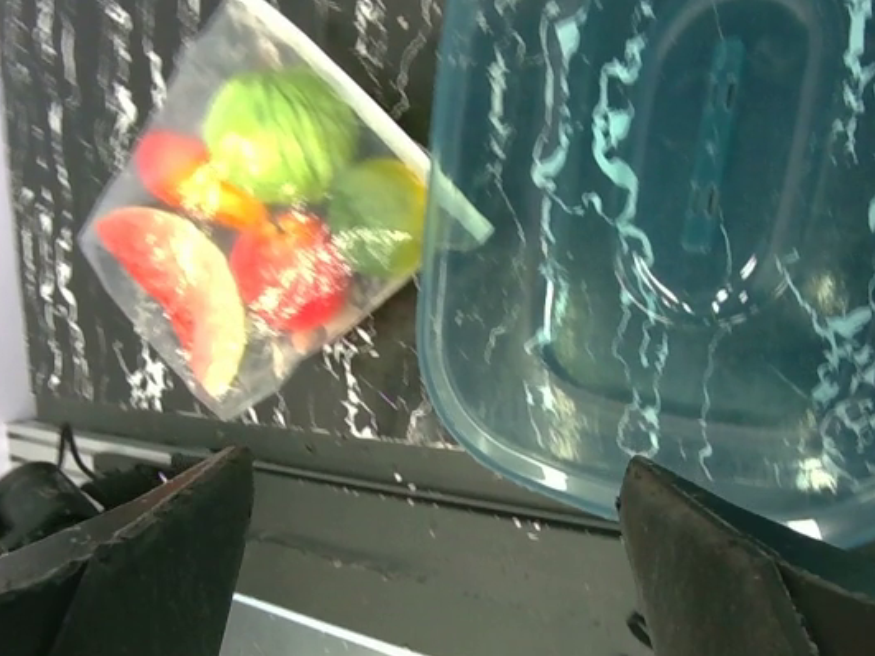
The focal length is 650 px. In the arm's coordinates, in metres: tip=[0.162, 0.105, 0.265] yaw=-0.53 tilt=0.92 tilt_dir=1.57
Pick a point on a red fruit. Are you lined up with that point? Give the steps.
Red fruit: at (292, 276)
Going straight down, the gripper lands at: (686, 371)
Offset right in the picture ≈ -0.229 m
Offset up in the picture ≈ 0.057 m
Picture right, in the arm's axes = (cos(yaw), sin(yaw)) = (cos(-0.53), sin(-0.53)) = (0.863, -0.506)
Picture up, in the arm's axes = (-sin(yaw), cos(yaw)) = (0.506, 0.863)
Move = offset right × picture right + offset up × picture up = -0.229 × (0.863, -0.506) + 0.057 × (0.506, 0.863) = (-0.169, 0.165) m
Target = tip + move = (0.162, 0.105) + (-0.169, 0.165) = (-0.007, 0.270) m
Length of the move = √((-0.169)² + 0.165²) = 0.236 m
Lined up (within 0.02 m)? 0.236 ≥ 0.02, so no
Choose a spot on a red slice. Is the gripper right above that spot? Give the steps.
Red slice: at (168, 256)
Going straight down, the gripper lands at: (686, 371)
Offset right in the picture ≈ -0.324 m
Offset up in the picture ≈ 0.073 m
Picture right, in the arm's axes = (cos(yaw), sin(yaw)) = (cos(-0.53), sin(-0.53)) = (0.863, -0.506)
Picture up, in the arm's axes = (-sin(yaw), cos(yaw)) = (0.506, 0.863)
Move = offset right × picture right + offset up × picture up = -0.324 × (0.863, -0.506) + 0.073 × (0.506, 0.863) = (-0.243, 0.227) m
Target = tip + move = (0.162, 0.105) + (-0.243, 0.227) = (-0.081, 0.332) m
Length of the move = √((-0.243)² + 0.227²) = 0.333 m
Lined up (within 0.02 m)? 0.333 ≥ 0.02, so no
